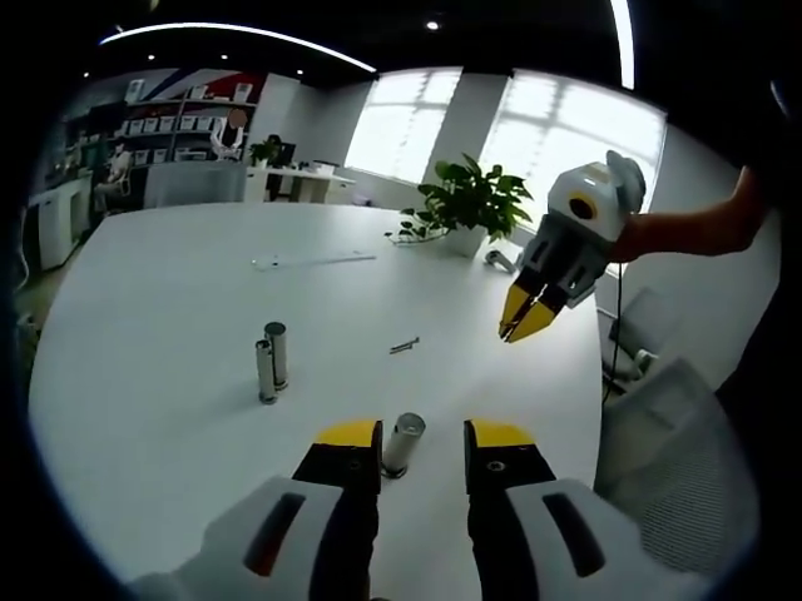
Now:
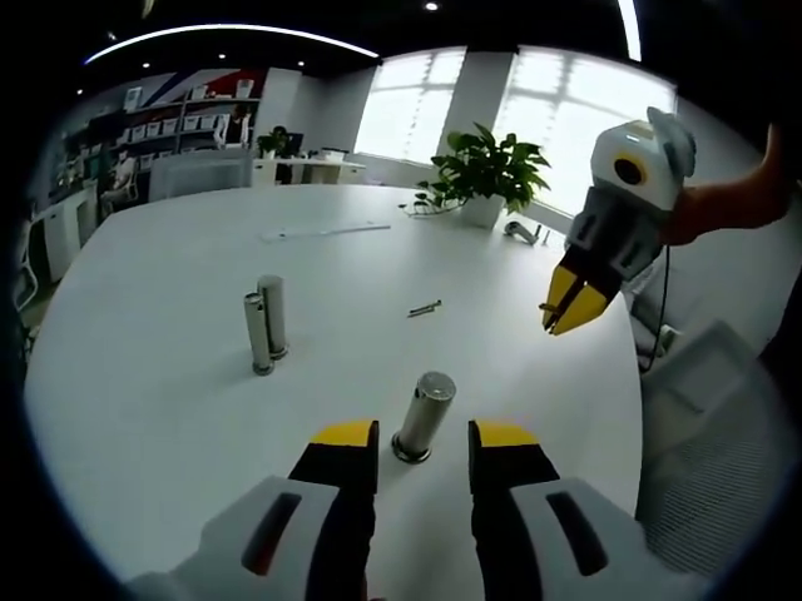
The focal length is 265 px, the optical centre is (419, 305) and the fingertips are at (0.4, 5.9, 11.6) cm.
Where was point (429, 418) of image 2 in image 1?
[405, 447]
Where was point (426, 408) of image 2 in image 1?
[403, 440]
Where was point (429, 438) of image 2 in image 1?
[404, 461]
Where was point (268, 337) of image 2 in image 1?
[274, 374]
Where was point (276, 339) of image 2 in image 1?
[279, 375]
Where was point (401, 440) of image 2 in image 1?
[383, 459]
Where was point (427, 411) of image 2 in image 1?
[404, 442]
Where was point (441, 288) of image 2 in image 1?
[423, 321]
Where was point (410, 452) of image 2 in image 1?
[390, 470]
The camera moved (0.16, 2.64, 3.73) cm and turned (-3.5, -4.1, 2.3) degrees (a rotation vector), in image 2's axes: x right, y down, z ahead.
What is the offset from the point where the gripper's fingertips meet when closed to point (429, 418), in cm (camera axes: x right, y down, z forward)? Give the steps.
Same point in image 1: (405, 447)
Lens distortion: small
With the camera's turn undone = (405, 447) rotated by (3.5, 4.1, -2.3) degrees = (429, 427)
Disparity in y = 427 - 418 = 9 px, too small to triangulate
Estimated depth ≈ 12.6 cm
Right of the camera ≈ 0.5 cm
Down from the camera ≈ 5.7 cm
From the fingertips = (right, down, depth) - fingertips = (0.5, 5.7, 12.6) - (0.4, 5.9, 11.6) = (0.1, -0.2, 1.0) cm
If I closed now, would that point be between the fingertips? maybe
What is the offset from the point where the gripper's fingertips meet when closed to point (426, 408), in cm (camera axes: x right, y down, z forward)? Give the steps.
Same point in image 1: (403, 440)
Lens distortion: too large to triangulate
Estimated depth ≈ 12.2 cm
Right of the camera ≈ 0.4 cm
Down from the camera ≈ 5.0 cm
From the fingertips = (right, down, depth) - fingertips = (0.4, 5.0, 12.2) - (0.4, 5.9, 11.6) = (0.0, -0.9, 0.6) cm
If I closed now, would that point be between the fingertips? maybe
